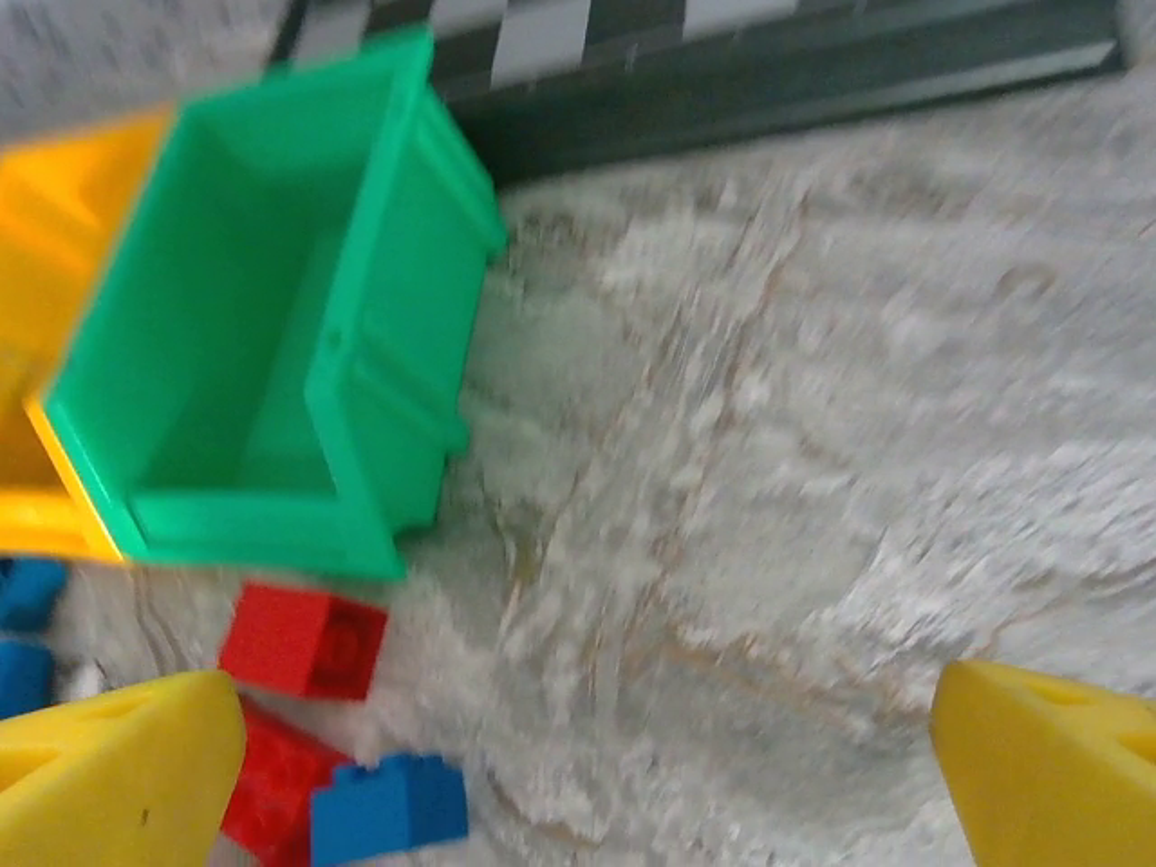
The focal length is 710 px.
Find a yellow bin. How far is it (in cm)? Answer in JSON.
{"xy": [69, 188], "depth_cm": 33.6}
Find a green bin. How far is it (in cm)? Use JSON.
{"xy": [255, 396], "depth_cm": 30.3}
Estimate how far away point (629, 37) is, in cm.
26.1
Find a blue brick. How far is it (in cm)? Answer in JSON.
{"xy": [403, 804], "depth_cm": 18.6}
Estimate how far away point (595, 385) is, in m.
0.255
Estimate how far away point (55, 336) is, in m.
0.341
